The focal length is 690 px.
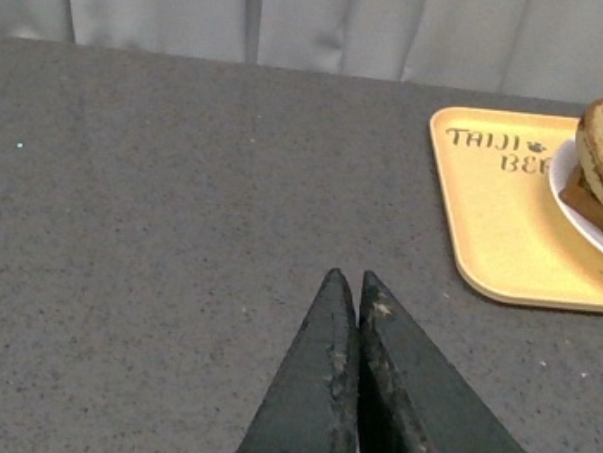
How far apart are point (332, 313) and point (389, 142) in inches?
20.77

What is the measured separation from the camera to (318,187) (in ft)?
1.787

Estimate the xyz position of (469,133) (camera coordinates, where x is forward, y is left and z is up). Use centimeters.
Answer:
(61.9, -15.0, 8.3)

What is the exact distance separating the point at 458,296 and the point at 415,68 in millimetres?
282

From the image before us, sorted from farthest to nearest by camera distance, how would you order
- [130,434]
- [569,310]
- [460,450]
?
[569,310], [130,434], [460,450]

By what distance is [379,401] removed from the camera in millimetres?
81

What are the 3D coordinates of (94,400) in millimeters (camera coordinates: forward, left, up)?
(379, 113, -94)

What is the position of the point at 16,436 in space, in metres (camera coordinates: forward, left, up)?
(0.357, 0.146, -0.107)

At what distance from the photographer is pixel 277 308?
44.3 cm

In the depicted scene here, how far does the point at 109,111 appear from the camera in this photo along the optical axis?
1.961ft

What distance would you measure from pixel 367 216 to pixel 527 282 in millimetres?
122

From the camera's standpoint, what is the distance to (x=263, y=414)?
72 millimetres

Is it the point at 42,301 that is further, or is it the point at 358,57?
the point at 358,57

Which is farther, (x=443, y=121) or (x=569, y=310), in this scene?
(x=443, y=121)

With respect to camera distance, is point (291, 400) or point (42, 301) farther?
point (42, 301)

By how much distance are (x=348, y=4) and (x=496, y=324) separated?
0.335 meters

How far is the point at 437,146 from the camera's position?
591 mm

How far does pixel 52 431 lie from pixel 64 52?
1.408ft

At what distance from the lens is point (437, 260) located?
1.619ft

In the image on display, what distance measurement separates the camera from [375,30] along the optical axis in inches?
25.44

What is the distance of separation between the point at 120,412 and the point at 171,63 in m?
0.400

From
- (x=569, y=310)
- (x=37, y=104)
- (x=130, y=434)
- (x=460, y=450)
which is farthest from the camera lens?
(x=37, y=104)

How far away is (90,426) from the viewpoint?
36.6 cm
